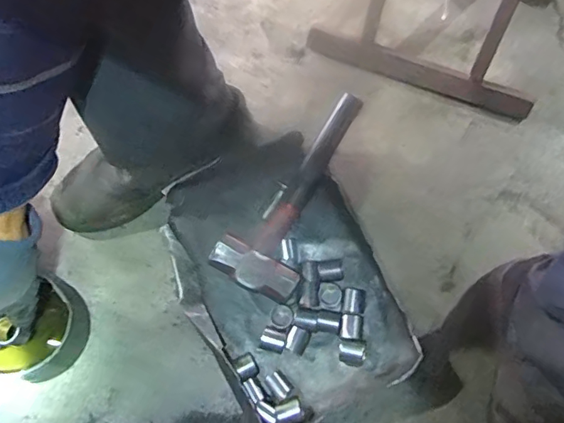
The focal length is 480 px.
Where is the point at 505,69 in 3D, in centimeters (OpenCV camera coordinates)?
(32.4, -20.5, 70.0)

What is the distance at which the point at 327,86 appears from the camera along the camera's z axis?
2.238ft

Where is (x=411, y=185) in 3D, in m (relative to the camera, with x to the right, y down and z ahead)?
(0.171, -0.035, 0.641)

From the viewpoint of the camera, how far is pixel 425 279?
1.966 feet

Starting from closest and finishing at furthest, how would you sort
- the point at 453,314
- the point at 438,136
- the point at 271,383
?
the point at 271,383
the point at 453,314
the point at 438,136

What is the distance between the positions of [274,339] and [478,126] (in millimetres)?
404

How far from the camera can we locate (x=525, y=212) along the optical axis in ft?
2.035

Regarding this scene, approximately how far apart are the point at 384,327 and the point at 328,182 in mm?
183

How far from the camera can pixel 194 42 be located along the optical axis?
1.500ft

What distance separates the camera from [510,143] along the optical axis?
662 mm

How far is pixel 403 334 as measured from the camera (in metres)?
0.527

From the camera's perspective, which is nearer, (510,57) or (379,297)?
(379,297)

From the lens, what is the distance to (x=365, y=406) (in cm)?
53.3

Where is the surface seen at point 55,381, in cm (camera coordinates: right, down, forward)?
(-24.7, 18.5, 53.1)

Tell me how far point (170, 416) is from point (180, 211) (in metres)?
0.223

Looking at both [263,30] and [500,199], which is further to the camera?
[263,30]

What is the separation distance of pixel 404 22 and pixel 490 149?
0.774 feet

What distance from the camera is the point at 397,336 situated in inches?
20.92

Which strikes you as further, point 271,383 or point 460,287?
point 460,287

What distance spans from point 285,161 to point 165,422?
330 mm

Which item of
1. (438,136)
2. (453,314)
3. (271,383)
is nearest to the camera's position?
(271,383)

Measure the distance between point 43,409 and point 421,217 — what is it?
1.623ft

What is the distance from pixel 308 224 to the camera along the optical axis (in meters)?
0.592
